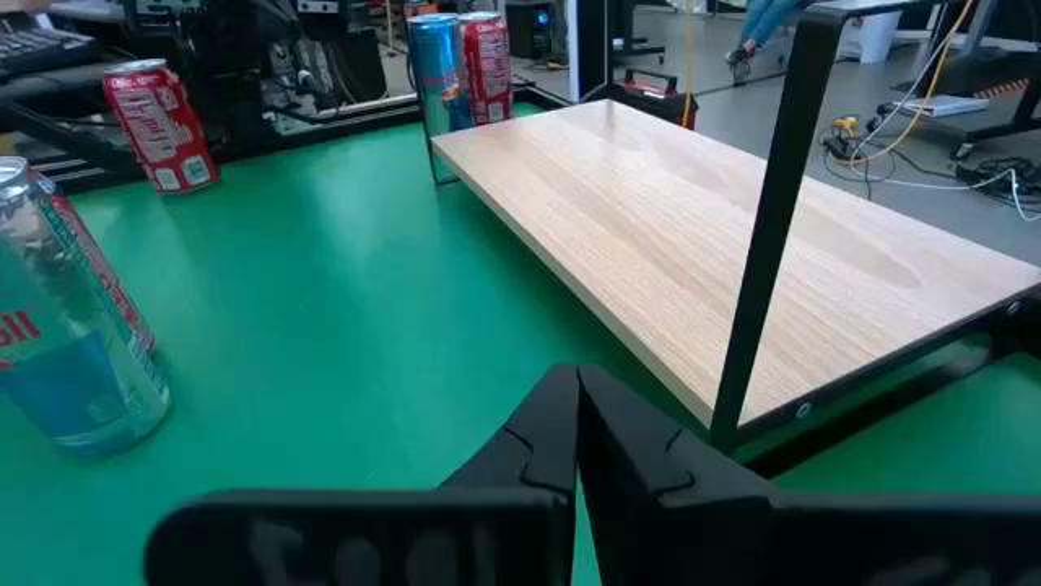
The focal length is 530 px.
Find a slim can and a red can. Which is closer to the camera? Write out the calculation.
Slim can: pixel (82, 380), depth ≈ 24.3 cm
Red can: pixel (147, 95), depth ≈ 49.0 cm
Comparison: 24.3 < 49.0
Closer to the camera: slim can
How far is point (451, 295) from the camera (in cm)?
38.0
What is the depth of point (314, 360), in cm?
32.7
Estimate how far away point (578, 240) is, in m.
0.311
